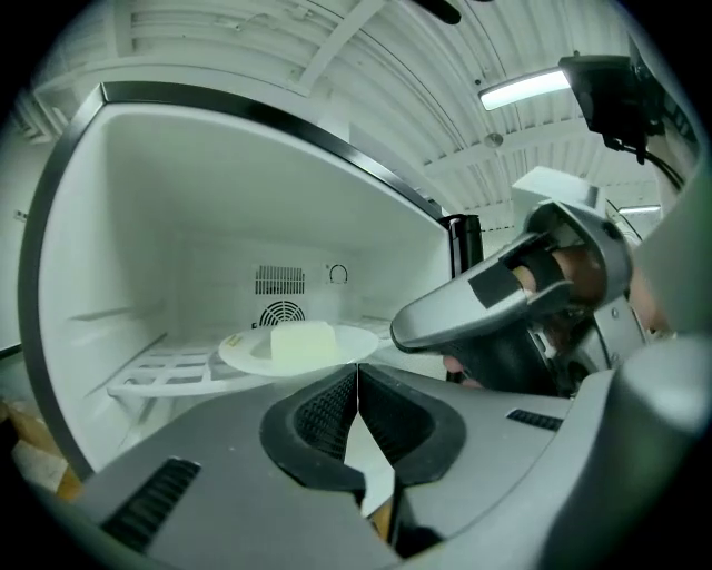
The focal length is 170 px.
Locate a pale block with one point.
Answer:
(303, 343)

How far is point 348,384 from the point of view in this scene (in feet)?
0.299

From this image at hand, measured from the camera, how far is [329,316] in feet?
1.179

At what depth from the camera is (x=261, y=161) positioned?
0.096 m

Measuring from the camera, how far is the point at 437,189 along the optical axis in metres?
3.055

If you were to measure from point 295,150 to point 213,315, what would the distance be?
26.1cm

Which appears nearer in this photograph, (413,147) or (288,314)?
(288,314)

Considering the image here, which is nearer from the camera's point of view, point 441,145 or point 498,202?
point 441,145

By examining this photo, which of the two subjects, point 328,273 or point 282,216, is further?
point 328,273

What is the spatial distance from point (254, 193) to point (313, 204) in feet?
0.200

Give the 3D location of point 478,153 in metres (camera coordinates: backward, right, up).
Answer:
(-2.041, 2.052, 2.217)

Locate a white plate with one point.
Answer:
[257, 352]

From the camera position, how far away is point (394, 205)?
0.173 meters

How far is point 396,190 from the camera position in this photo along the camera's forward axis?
0.514ft

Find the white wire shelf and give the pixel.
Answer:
[155, 376]

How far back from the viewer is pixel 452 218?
0.254 meters

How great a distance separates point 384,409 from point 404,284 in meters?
0.253

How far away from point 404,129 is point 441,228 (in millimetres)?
3023

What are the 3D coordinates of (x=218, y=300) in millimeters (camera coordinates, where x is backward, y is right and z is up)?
(-219, -218, -26)

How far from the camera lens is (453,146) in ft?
7.351
